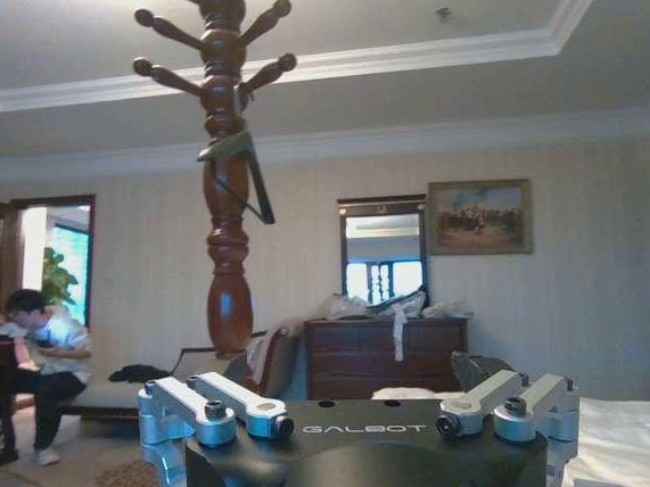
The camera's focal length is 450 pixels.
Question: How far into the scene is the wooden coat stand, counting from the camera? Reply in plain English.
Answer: Around 2.6 feet.

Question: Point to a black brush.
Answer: I can't spot any black brush.

